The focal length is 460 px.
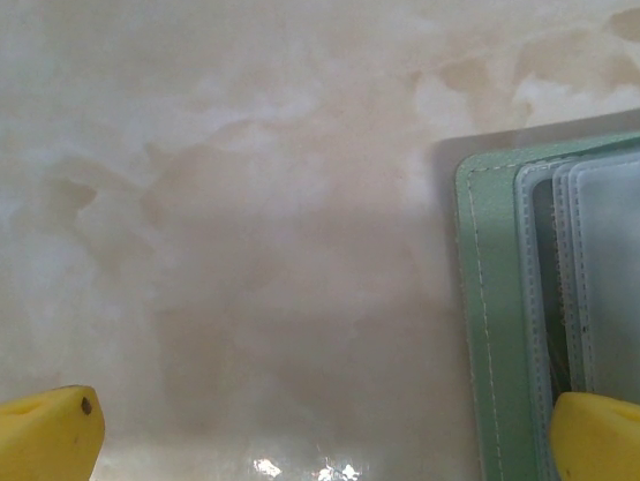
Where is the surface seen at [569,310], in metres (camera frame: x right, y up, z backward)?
(0.051, -0.014, -0.092)

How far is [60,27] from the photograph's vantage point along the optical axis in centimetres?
11.0

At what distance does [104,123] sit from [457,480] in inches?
4.64

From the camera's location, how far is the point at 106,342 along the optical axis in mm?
111

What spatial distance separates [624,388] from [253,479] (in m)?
0.085

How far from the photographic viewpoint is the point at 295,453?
0.348 ft

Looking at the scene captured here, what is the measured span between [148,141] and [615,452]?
0.113 m

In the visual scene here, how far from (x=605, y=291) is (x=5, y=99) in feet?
0.475

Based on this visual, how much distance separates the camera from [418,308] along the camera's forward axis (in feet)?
0.334

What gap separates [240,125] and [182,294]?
0.139 ft

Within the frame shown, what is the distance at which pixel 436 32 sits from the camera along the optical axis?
0.327ft

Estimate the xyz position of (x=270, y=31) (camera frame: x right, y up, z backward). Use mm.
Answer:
(-11, 48, -104)

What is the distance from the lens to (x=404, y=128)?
3.98 inches

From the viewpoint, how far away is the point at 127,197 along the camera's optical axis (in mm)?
109

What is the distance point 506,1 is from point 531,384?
0.082 metres

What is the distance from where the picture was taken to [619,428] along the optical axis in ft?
0.242

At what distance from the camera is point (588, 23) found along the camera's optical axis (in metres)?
0.096

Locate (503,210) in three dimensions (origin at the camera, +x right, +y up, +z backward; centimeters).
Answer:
(3.8, 0.6, -9.4)
